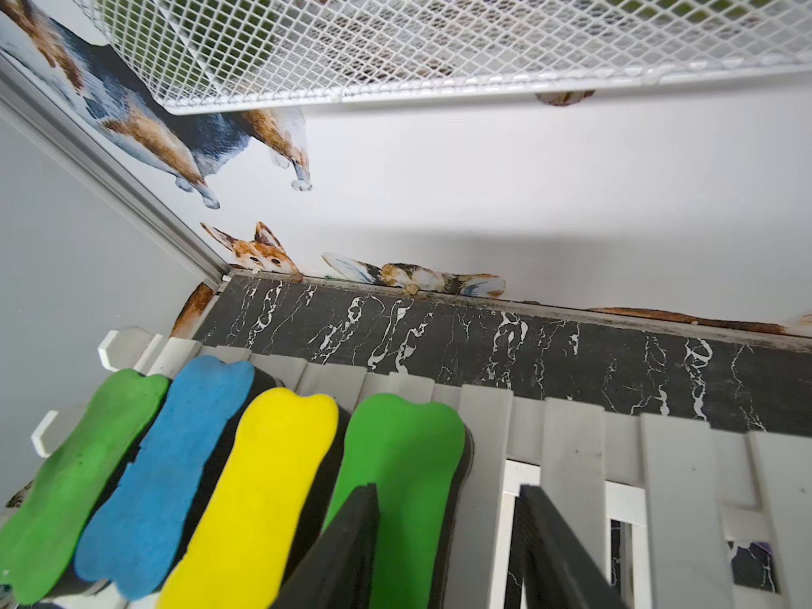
Compared with the jaws, is the end green eraser located at 399,463 on the left or the right?
left
In the direction the fingers point, how far is the end green eraser located at 399,463 ahead of the jaws, in cm? Digits only.
0.9
